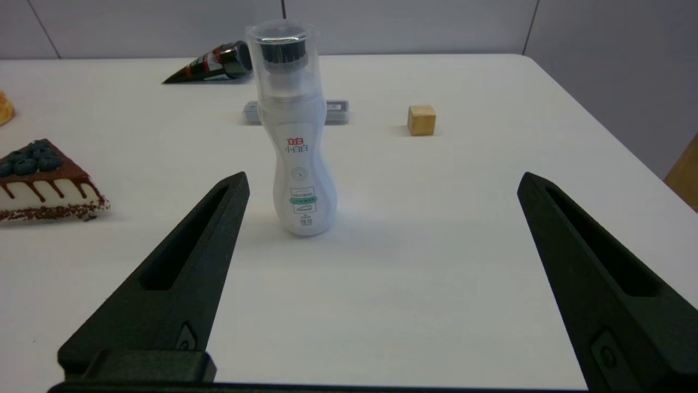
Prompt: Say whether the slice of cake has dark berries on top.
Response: Yes, the slice of cake is topped with dark berries.

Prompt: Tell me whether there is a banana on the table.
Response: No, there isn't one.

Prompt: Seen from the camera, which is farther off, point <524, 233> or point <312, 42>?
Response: Point <524, 233>

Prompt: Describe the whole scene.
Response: A dark two-fingered gripper reaches over a white table. Between and beyond its fingers are a white bottle with a clear cap, a dark tube lying on its side, a small grey object and a small wooden cube. At the left is a slice of cake with dark berries on top, with part of an orange-tan item behind it, and there are grey panels in the background.

